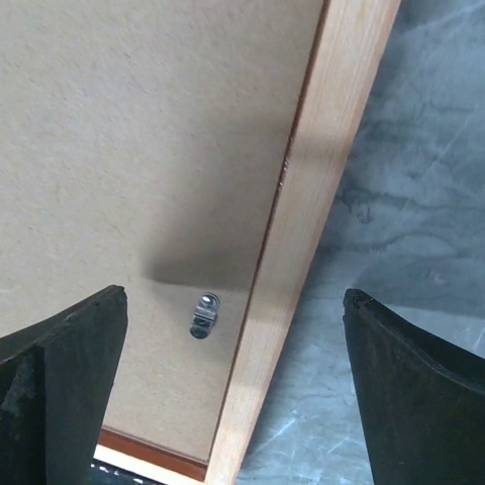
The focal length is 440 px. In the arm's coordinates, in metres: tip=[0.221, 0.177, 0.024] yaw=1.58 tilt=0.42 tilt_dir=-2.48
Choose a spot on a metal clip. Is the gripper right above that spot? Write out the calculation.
Metal clip: pixel (205, 317)
Where the gripper would land: (240, 282)
Gap right in the picture ~ -0.013 m
Gap up in the picture ~ -0.017 m
Picture right, in the arm's axes = (cos(yaw), sin(yaw)) = (cos(1.58), sin(1.58)) = (-0.009, 1.000)
Picture up, in the arm's axes = (-sin(yaw), cos(yaw)) = (-1.000, -0.009)
Move = gap right * picture right + gap up * picture up = -0.013 * (-0.009, 1.000) + (-0.017) * (-1.000, -0.009) = (0.017, -0.013) m
Goal = tip + move = (0.221, 0.177) + (0.017, -0.013) = (0.238, 0.164) m
Distance to move = sqrt(0.017**2 + (-0.013)**2) = 0.021 m
Lined up (within 0.02 m)? 0.021 >= 0.02, so no
